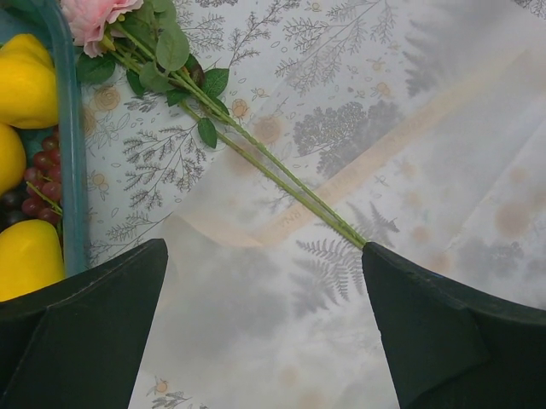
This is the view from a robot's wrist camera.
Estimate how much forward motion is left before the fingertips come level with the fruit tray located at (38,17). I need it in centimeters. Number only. 24
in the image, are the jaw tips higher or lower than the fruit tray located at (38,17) lower
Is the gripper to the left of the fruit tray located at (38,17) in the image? no
